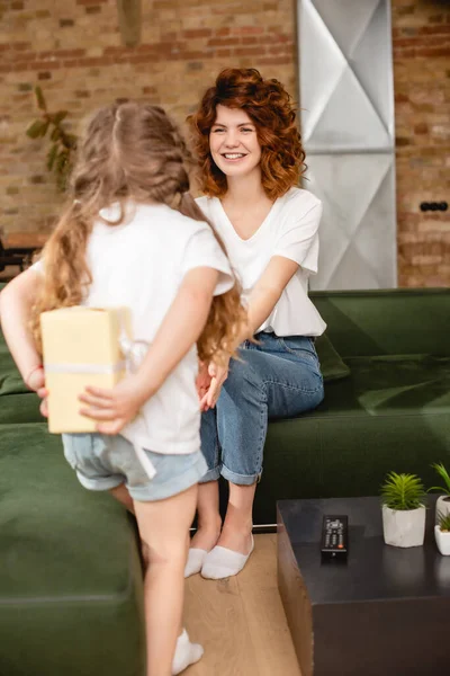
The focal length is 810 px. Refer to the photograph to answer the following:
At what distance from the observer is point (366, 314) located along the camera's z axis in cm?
318

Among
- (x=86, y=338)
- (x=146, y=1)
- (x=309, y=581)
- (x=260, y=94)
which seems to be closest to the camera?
(x=86, y=338)

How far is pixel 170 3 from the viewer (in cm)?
592

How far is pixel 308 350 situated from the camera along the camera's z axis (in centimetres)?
243

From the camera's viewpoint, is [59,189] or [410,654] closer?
[410,654]

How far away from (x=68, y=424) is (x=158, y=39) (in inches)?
205

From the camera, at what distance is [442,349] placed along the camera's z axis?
3.15 meters

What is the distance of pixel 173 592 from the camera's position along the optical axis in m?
1.49

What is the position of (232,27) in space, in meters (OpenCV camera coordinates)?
(0.05, -2.25, 5.90)

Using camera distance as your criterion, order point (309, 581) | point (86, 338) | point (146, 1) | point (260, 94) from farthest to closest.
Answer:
point (146, 1)
point (260, 94)
point (309, 581)
point (86, 338)

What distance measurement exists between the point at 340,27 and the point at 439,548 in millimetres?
4524

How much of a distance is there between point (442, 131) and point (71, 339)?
16.9ft

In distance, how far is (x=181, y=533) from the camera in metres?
1.48

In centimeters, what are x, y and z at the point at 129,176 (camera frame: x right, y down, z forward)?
(-16, -28, 139)

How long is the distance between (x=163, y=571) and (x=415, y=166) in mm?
5013

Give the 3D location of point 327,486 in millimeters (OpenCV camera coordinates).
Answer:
(293, 421, 2316)

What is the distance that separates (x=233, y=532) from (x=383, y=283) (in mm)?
3756

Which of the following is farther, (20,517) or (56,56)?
(56,56)

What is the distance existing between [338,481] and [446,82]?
14.2 ft

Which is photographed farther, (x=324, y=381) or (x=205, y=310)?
(x=324, y=381)

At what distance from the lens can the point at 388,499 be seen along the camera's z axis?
1756 mm

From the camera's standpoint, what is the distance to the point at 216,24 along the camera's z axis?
590 cm

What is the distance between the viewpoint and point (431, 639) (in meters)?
1.50
